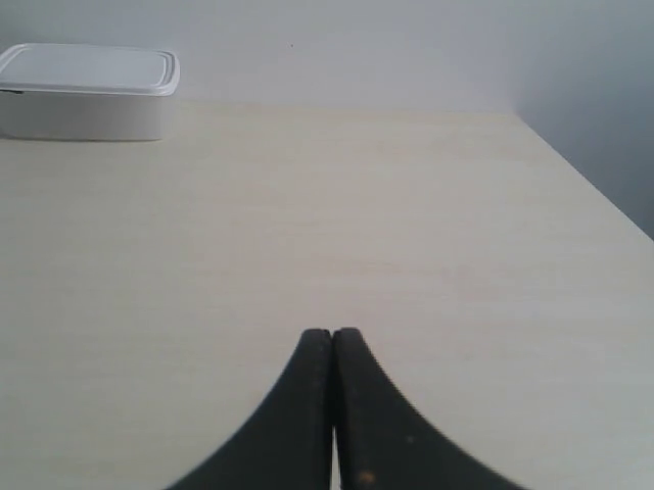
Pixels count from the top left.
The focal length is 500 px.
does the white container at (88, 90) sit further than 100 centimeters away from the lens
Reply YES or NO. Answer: NO.
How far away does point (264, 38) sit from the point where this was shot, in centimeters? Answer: The depth of point (264, 38) is 64.9 centimeters.
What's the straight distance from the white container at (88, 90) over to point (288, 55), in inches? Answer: The actual distance between the white container at (88, 90) and point (288, 55) is close to 10.1 inches.
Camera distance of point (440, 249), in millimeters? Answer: Seen from the camera, point (440, 249) lies at a depth of 476 millimeters.
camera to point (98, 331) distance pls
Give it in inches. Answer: The range from the camera to point (98, 331) is 13.7 inches.
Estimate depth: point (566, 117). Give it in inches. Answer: Seen from the camera, point (566, 117) lies at a depth of 31.2 inches.
